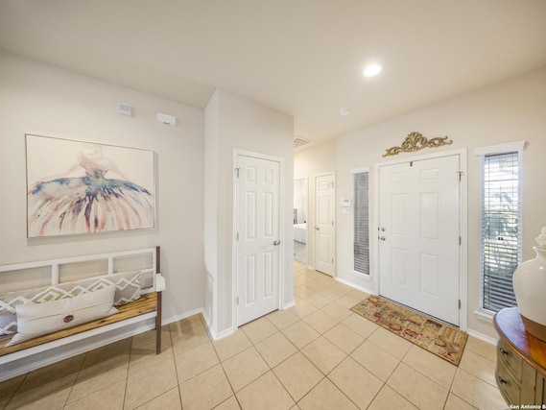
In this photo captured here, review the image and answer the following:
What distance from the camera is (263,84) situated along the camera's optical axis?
203 centimetres

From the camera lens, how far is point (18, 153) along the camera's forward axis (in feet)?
5.93

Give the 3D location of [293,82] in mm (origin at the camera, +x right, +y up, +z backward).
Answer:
(233, 1294, -1979)

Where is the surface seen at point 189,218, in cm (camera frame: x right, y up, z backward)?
(-106, -18, -255)

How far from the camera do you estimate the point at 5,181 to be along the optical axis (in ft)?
5.81

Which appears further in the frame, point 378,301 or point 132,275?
point 378,301

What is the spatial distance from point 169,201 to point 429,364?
3203 mm

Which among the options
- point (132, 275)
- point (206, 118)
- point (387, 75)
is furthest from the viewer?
point (206, 118)

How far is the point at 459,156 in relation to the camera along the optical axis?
205 centimetres

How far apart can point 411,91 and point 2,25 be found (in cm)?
359

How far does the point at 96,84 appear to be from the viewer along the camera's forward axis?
207cm

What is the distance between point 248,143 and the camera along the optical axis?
2.32 meters

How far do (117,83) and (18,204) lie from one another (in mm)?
1437

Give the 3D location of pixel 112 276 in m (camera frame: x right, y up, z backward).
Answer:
(-1.60, -0.72, -2.04)

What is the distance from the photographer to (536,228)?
160 centimetres

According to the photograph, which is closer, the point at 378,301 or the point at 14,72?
the point at 14,72

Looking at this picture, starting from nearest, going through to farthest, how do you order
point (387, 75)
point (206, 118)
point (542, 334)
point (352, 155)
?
point (542, 334) < point (387, 75) < point (206, 118) < point (352, 155)

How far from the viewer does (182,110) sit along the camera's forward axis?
2.49 metres

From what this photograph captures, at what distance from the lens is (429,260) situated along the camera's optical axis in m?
2.31

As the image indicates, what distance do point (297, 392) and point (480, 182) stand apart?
2742 mm

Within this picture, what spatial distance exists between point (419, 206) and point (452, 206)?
33cm

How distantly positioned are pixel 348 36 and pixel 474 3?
764 millimetres
